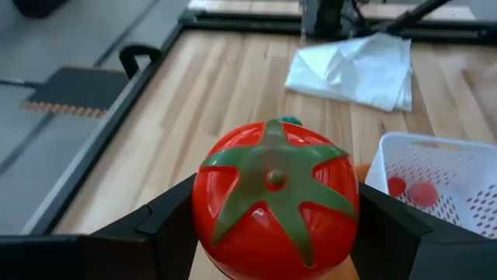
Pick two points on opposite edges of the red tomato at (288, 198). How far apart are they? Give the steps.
True size ≈ 5.2 cm
Opposite edges: (192, 198), (359, 198)
Size in the image = 359 - 192 = 167 px
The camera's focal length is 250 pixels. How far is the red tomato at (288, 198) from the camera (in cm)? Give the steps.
Depth = focal length × true size / size in the image = 250 × 5.2 / 167 = 7.8 cm
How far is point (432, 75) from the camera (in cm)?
50.2
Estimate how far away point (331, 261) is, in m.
0.072
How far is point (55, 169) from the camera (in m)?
1.450
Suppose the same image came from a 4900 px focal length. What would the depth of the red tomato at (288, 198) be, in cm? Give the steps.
Depth = focal length × true size / size in the image = 4900 × 5.2 / 167 = 152.6 cm
